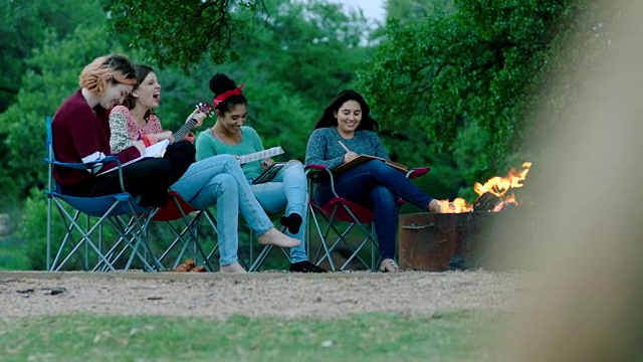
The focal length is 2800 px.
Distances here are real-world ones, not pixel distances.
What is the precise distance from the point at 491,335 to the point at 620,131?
6.76 feet

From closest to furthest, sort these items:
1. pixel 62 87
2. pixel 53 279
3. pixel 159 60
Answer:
pixel 53 279 → pixel 159 60 → pixel 62 87

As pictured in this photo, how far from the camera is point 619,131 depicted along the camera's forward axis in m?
8.36

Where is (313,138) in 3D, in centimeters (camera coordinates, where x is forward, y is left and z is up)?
(1770, 5, 27)

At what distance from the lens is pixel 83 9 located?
217 ft

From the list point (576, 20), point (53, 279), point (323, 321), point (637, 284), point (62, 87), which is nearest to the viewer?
point (637, 284)

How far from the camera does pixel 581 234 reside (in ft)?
28.6

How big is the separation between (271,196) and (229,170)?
4.59 feet

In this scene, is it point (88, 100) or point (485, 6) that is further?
point (485, 6)

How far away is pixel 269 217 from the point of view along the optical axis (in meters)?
17.5

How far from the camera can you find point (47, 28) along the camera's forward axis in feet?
203

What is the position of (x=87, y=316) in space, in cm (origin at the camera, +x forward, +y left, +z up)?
(1150, 96, -56)

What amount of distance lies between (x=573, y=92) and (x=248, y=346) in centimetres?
2119

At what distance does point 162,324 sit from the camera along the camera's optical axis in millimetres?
10906

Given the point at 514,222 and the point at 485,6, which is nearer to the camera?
the point at 514,222

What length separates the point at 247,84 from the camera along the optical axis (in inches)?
2478

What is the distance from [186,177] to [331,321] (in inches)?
190

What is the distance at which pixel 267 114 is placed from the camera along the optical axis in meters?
63.6

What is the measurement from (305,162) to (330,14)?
185ft

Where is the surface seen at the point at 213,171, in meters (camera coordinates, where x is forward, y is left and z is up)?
(15.52, 0.60, 0.05)

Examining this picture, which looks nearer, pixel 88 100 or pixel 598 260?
pixel 598 260

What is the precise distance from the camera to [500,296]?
12.5 metres

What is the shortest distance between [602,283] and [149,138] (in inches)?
305
